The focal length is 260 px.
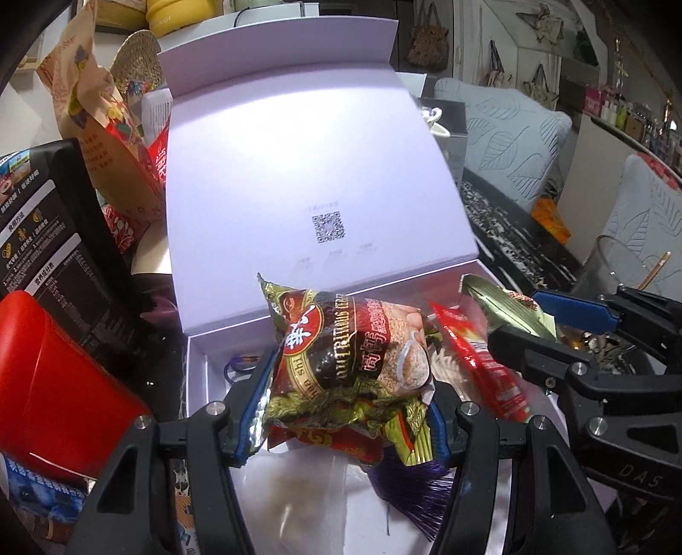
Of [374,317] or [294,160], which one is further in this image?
[294,160]

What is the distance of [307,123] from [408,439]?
0.21 m

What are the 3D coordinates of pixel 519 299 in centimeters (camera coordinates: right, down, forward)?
(8.3, 0.5, 10.0)

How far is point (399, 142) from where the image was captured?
183 mm

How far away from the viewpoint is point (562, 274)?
248 mm

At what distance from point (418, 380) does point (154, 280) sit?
0.21 metres

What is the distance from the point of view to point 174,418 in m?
0.16

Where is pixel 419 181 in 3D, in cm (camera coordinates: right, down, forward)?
(6.1, -8.2, 18.2)

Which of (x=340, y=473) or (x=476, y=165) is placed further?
(x=476, y=165)

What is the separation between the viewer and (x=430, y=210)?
181 mm

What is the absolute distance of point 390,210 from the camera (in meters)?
0.17

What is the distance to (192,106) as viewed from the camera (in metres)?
0.16

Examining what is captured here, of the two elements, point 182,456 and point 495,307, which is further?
point 495,307

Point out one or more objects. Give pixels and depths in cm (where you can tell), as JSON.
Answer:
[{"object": "black food bag", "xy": [56, 239]}, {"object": "red canister", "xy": [56, 384]}, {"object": "paper snack bag", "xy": [85, 107]}, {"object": "open lavender-white box", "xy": [197, 359], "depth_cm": 14.9}]

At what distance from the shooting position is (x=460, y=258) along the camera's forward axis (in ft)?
0.60

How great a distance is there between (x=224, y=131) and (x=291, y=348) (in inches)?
7.06

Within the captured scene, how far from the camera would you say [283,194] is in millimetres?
166

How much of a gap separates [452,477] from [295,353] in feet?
0.46
